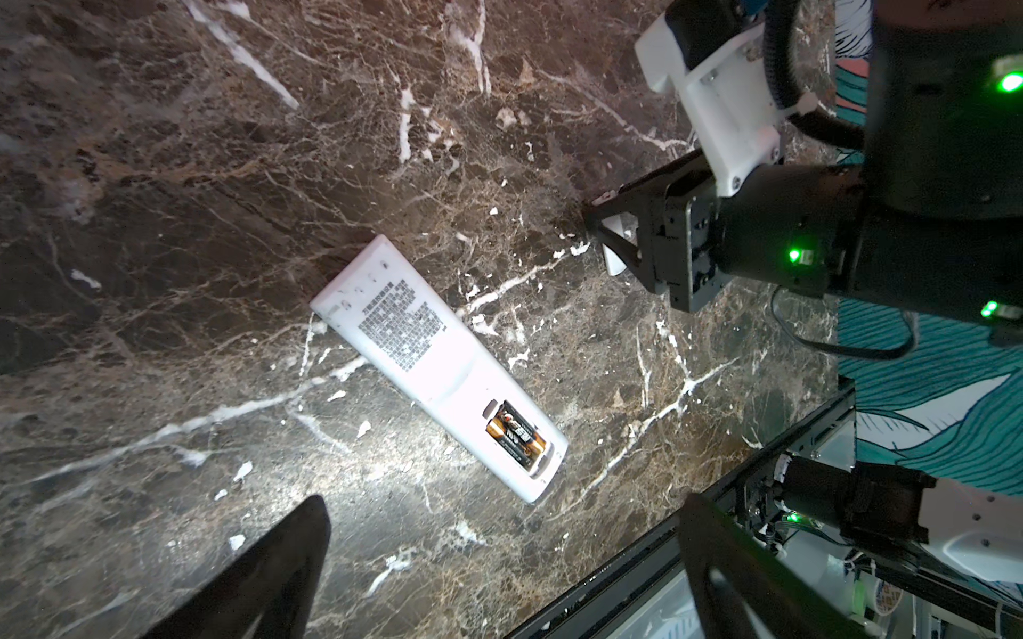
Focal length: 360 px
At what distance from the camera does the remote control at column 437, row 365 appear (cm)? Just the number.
19.8

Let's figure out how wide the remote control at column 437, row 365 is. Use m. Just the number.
0.047

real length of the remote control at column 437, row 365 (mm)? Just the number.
176

